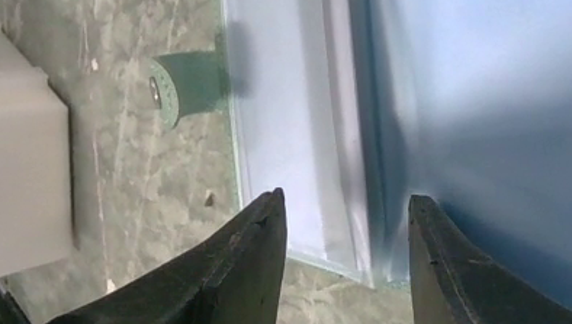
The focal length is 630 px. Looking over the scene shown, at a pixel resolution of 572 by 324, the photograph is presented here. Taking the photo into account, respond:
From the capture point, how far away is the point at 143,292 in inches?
3.58

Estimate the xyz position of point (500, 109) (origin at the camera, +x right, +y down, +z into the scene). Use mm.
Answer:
(43, -10, 122)

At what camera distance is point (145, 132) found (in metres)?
0.284

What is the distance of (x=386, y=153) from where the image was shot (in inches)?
6.07

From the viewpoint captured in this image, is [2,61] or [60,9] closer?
[60,9]

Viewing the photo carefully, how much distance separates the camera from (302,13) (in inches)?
6.41

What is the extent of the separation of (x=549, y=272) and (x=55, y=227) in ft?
1.073

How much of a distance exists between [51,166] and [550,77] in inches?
12.33

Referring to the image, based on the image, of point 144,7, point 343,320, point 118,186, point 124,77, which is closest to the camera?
point 343,320

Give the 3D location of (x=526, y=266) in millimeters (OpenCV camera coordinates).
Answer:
(49, 22, 125)

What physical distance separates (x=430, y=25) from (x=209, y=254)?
0.068 m

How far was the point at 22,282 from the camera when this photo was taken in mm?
551

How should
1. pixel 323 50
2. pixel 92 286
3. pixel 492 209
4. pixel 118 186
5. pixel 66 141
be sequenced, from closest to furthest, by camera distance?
pixel 492 209 → pixel 323 50 → pixel 118 186 → pixel 66 141 → pixel 92 286

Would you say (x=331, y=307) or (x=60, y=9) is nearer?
(x=331, y=307)

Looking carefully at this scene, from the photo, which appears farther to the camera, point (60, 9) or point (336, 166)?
point (60, 9)

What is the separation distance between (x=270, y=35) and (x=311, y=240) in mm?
59

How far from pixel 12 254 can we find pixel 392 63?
30.8 cm

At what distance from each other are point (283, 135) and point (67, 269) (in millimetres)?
293

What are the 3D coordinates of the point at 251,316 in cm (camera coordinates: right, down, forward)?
(-0.5, 2.6, 10.8)

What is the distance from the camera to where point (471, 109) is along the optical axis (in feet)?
0.421

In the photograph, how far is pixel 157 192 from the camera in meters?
0.287

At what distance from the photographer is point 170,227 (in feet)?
0.929

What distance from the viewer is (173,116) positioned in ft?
0.690
